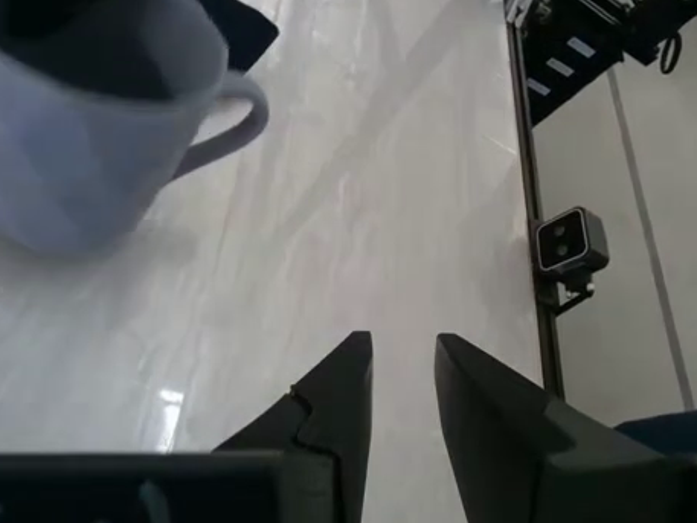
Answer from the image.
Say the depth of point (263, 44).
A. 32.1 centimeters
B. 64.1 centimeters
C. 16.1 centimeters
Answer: A
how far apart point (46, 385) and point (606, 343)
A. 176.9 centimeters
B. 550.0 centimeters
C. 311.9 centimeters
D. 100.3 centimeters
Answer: A
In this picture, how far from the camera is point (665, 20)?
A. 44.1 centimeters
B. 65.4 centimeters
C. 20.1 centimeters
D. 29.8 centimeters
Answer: B
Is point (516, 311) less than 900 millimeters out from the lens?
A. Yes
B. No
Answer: A
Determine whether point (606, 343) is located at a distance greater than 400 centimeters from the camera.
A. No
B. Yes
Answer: A
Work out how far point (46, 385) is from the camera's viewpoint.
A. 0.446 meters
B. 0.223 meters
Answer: B
